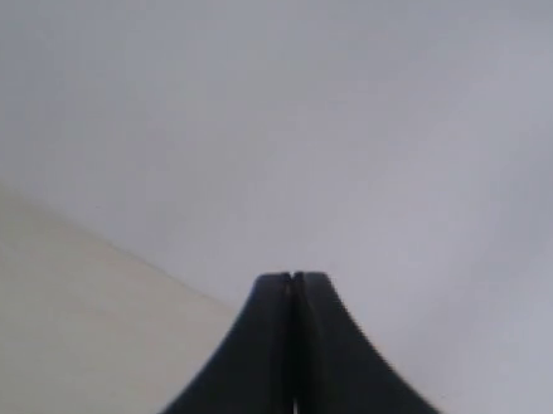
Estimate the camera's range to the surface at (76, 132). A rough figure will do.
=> 25 inches
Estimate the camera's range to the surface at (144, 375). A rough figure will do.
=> 21 inches
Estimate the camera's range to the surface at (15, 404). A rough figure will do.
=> 17 inches
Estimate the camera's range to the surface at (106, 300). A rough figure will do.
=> 24 inches
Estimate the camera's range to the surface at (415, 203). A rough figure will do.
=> 28 inches
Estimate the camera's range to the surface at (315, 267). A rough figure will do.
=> 28 inches
